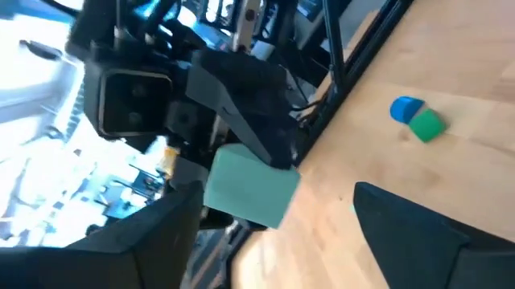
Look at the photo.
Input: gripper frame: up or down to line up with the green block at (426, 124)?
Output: Down.
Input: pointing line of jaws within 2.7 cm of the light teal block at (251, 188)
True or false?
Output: True.
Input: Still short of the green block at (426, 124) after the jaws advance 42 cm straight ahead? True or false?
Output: False.
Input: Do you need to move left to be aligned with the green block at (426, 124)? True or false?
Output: False.
